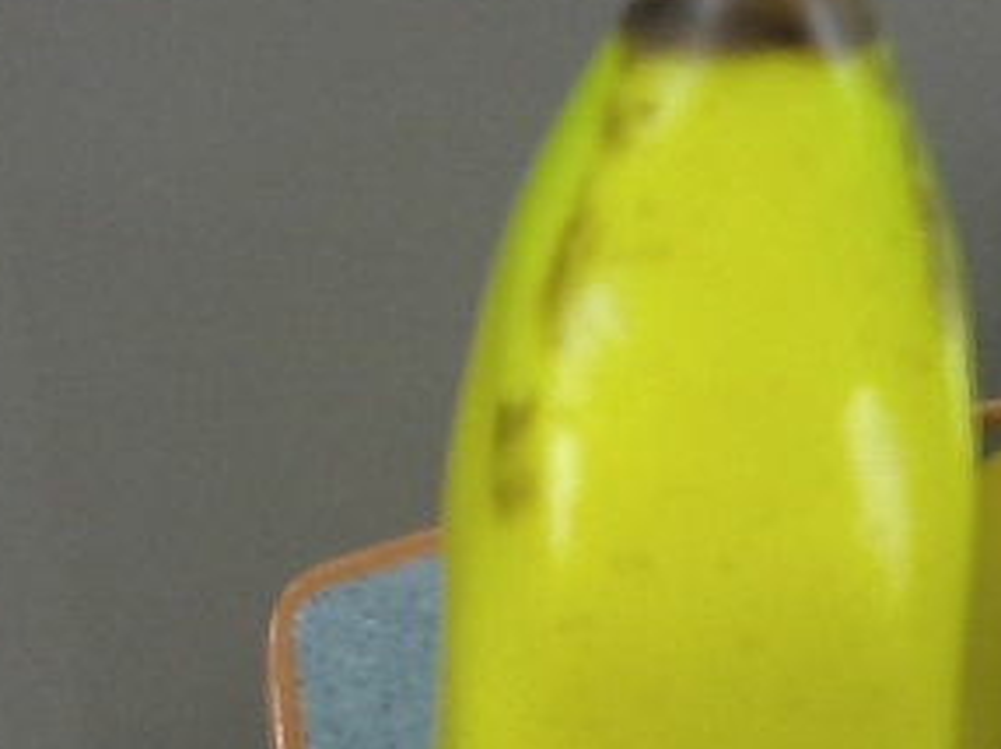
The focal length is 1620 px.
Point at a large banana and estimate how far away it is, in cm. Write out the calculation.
Location: (712, 432)
Opposite edges: (447, 536), (964, 567)
Apparent size = √((964 − 447)² + (567 − 536)²) = 518 px
True size ≈ 3.9 cm
Distance from the camera = focal length × true size ÷ apparent size = 1620 × 3.9 ÷ 518 = 12.2 cm
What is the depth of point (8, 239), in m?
0.279
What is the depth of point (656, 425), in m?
0.115
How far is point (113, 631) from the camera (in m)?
0.276
